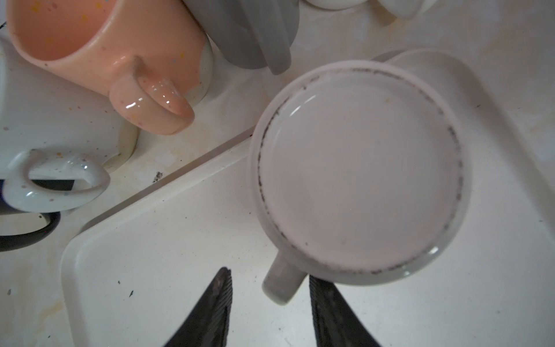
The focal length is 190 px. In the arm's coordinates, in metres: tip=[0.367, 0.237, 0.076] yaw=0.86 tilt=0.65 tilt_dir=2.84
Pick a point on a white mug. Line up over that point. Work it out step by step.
White mug: pixel (357, 171)
Where the gripper would land: (267, 275)
Gap right in the image: about 0.039 m
Gap up in the image: about 0.045 m
Image right, in the arm's axes = (cos(yaw), sin(yaw)) = (cos(0.86), sin(0.86)) = (0.652, 0.758)
Image up, in the arm's axes = (-sin(yaw), cos(yaw)) = (-0.758, 0.652)
Move = gap right * image right + gap up * image up = 0.039 * (0.652, 0.758) + 0.045 * (-0.758, 0.652) = (-0.009, 0.059) m
Goal = tip + move = (0.367, 0.237) + (-0.009, 0.059) = (0.358, 0.296) m
Distance to move = sqrt((-0.009)^2 + 0.059^2) = 0.060 m
Lined up before moving (within 0.02 m)? 0.060 >= 0.02, so no
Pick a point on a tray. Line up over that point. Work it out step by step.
Tray: pixel (150, 255)
Where the gripper would land: (267, 275)
Gap right in the image: about -0.130 m
Gap up in the image: about -0.019 m (as if seen from straight overhead; perspective puts the point's pixel above the landing spot)
Image right, in the arm's axes = (cos(yaw), sin(yaw)) = (cos(0.86), sin(0.86)) = (0.652, 0.758)
Image up, in the arm's axes = (-sin(yaw), cos(yaw)) = (-0.758, 0.652)
Move = gap right * image right + gap up * image up = -0.130 * (0.652, 0.758) + (-0.019) * (-0.758, 0.652) = (-0.070, -0.111) m
Goal = tip + move = (0.367, 0.237) + (-0.070, -0.111) = (0.297, 0.126) m
Distance to move = sqrt((-0.070)^2 + (-0.111)^2) = 0.131 m
Lined up before moving (within 0.02 m)? 0.131 >= 0.02, so no
